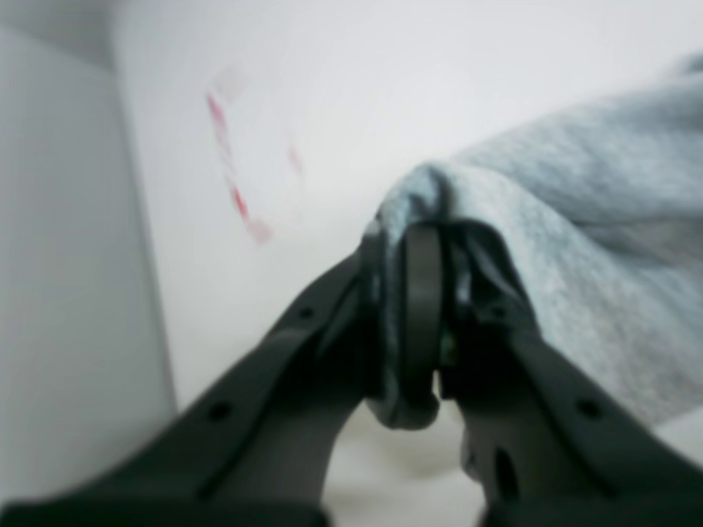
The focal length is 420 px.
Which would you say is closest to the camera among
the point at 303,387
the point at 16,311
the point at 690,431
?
the point at 303,387

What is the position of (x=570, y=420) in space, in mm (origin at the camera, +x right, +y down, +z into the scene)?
(32, 23, 57)

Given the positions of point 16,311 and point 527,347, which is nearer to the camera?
point 527,347

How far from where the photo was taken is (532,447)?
0.07m

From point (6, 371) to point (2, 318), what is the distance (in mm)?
61

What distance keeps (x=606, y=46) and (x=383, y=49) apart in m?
0.16

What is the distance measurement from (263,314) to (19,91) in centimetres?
51.1

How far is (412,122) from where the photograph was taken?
0.29 metres

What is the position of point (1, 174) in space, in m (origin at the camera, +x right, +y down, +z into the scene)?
(-0.422, -0.108, 0.569)

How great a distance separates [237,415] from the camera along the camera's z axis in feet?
0.21

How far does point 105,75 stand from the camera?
708mm

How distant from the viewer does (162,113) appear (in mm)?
539

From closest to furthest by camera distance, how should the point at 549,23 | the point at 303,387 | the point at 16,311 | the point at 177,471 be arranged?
the point at 177,471 < the point at 303,387 < the point at 549,23 < the point at 16,311

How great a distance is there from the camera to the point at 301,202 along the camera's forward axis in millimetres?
362

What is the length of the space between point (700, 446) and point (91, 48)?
85.3 cm

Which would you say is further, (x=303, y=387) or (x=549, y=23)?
(x=549, y=23)

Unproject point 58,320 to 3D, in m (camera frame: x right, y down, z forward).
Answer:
(-0.341, 0.068, 0.541)

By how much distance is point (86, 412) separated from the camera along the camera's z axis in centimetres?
51.9

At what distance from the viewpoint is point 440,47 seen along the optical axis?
0.28 meters

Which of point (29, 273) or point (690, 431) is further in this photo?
point (29, 273)

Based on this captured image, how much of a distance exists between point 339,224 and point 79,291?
404mm

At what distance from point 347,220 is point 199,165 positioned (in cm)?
22.5

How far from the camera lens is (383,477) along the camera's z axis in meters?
0.29
